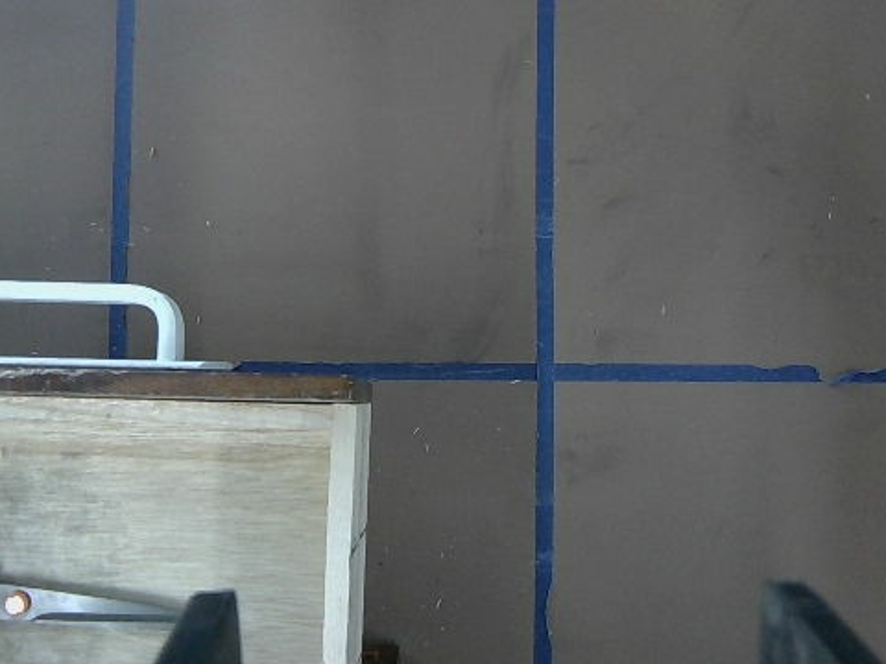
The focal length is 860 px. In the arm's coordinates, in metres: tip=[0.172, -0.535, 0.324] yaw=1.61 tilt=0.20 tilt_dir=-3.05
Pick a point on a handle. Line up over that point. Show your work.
Handle: pixel (174, 332)
Where the gripper would land: (465, 453)
Error right in the picture ≈ -0.116 m
Error up in the picture ≈ 0.064 m
Picture right, in the arm's axes = (cos(yaw), sin(yaw)) = (cos(1.61), sin(1.61)) = (-0.039, 0.999)
Picture up, in the arm's axes = (-sin(yaw), cos(yaw)) = (-0.999, -0.039)
Move = error right × picture right + error up × picture up = -0.116 × (-0.039, 0.999) + 0.064 × (-0.999, -0.039) = (-0.059, -0.118) m
Goal = tip + move = (0.172, -0.535) + (-0.059, -0.118) = (0.113, -0.653) m
Length of the move = √((-0.059)² + (-0.118)²) = 0.132 m
Lined up before the move (within 0.02 m)? 0.132 ≥ 0.02, so no
